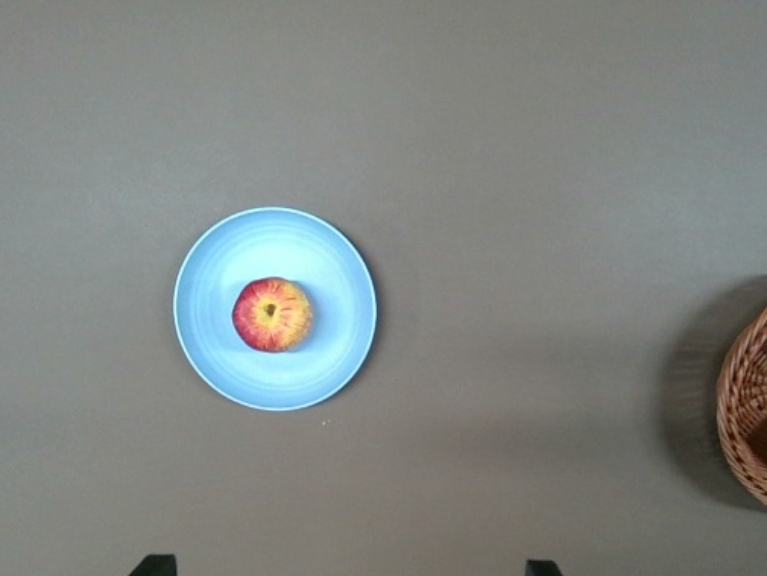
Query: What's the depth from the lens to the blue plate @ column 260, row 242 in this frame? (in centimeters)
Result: 57.8 centimeters
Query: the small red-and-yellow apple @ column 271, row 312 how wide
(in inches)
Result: 2.8 inches
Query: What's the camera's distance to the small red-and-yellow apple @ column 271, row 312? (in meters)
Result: 0.537 meters
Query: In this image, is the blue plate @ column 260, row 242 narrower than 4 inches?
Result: No
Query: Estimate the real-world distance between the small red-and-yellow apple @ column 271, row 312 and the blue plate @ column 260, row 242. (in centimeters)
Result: 8.5 centimeters
